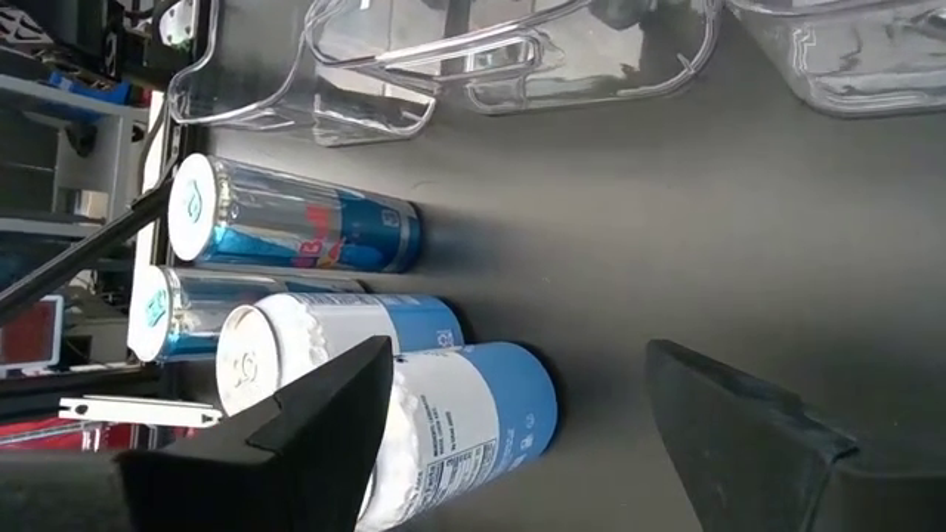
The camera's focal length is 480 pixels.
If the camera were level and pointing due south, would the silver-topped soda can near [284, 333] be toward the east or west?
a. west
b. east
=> b
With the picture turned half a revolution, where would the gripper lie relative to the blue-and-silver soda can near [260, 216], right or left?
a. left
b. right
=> a
